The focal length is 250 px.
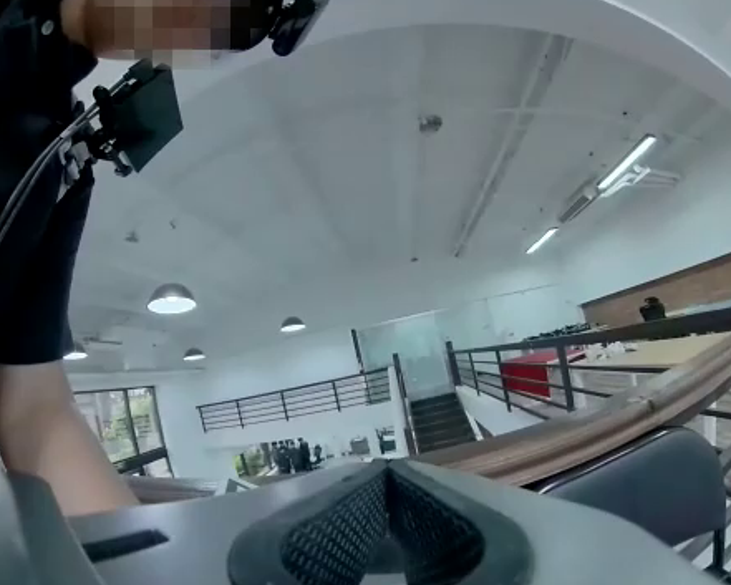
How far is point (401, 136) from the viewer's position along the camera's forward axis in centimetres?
277.9

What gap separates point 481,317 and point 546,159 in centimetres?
381.0

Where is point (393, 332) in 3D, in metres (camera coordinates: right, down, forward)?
(0.694, 0.977, 6.064)

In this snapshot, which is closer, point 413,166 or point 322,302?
point 413,166

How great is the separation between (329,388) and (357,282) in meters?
2.775

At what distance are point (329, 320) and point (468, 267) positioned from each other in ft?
12.300

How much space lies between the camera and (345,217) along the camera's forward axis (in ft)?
13.472

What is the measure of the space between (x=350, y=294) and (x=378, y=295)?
704mm

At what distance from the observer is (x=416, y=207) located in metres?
4.110

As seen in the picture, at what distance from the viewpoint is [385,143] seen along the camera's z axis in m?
2.856

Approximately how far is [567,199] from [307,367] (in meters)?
6.839

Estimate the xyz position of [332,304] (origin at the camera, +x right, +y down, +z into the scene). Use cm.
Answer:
(-83.3, 28.3, 626.6)

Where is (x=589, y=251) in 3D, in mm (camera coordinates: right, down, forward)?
(5089, -1167, 4549)

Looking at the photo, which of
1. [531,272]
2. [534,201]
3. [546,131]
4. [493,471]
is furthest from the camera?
[531,272]

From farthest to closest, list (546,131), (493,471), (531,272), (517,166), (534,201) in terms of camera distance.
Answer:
(531,272) > (534,201) > (517,166) > (546,131) > (493,471)

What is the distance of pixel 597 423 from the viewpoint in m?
0.186

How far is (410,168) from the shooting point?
10.780 feet

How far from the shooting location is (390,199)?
3.850 meters

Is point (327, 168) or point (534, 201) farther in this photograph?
point (534, 201)

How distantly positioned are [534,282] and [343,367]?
17.621 ft

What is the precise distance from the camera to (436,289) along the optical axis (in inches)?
237.80

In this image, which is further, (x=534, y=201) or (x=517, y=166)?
(x=534, y=201)

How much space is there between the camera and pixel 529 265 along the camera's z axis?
5.746 m
